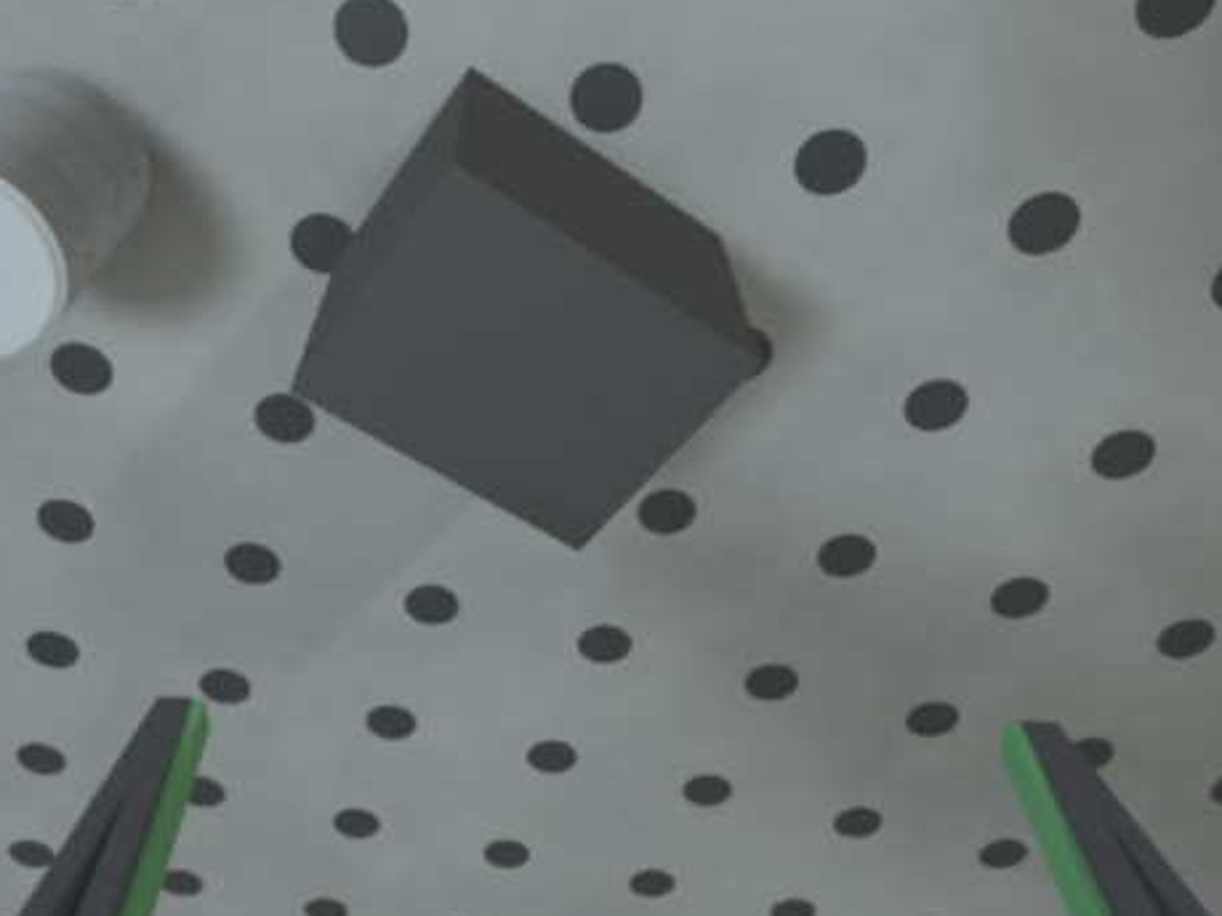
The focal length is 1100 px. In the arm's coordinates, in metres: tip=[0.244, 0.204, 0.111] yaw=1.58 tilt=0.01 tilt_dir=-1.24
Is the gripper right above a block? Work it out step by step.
Block: at (528, 318)
Where the gripper would land: (581, 371)
Offset right in the picture: about -0.008 m
Offset up in the picture: about 0.009 m
Picture right, in the arm's axes = (cos(yaw), sin(yaw)) = (cos(1.58), sin(1.58)) = (-0.009, 1.000)
Picture up, in the arm's axes = (-sin(yaw), cos(yaw)) = (-1.000, -0.009)
Move = offset right * picture right + offset up * picture up = -0.008 * (-0.009, 1.000) + 0.009 * (-1.000, -0.009) = (-0.009, -0.008) m
Target = tip + move = (0.244, 0.204) + (-0.009, -0.008) = (0.235, 0.196) m
Length of the move = sqrt((-0.009)^2 + (-0.008)^2) = 0.012 m
Lined up (within 0.02 m)? 0.012 < 0.02, so yes
